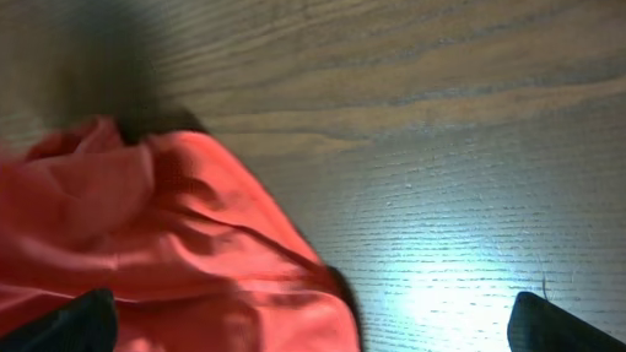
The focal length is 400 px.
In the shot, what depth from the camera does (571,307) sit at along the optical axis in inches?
8.21

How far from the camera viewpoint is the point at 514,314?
9.4 centimetres

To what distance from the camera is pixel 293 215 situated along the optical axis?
0.283 metres

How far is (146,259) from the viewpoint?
29.1cm

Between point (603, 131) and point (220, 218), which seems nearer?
point (603, 131)

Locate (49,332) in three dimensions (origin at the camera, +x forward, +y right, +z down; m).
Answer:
(0.072, -0.048, 0.029)

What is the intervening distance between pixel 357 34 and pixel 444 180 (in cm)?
10.0

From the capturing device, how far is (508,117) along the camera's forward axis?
0.675 ft

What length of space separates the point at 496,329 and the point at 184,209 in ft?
0.743

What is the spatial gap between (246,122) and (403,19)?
5.07 inches

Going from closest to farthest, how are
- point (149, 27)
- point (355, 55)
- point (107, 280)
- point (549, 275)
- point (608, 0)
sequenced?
1. point (608, 0)
2. point (549, 275)
3. point (355, 55)
4. point (107, 280)
5. point (149, 27)

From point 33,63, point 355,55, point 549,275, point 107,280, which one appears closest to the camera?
point 549,275

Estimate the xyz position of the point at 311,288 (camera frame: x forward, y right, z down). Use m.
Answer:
(0.285, -0.001, 0.081)

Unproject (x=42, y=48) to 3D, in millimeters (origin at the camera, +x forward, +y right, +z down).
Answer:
(394, -270, -127)

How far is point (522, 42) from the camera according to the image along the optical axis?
7.75 inches

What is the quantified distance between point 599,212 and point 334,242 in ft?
0.493

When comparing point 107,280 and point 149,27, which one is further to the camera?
point 149,27

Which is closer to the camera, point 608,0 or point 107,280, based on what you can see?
point 608,0

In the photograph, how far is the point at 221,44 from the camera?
28.7 centimetres

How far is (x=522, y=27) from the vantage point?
0.642ft

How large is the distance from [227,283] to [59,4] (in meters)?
0.304

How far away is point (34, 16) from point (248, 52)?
266 mm

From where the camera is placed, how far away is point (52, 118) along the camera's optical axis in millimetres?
409
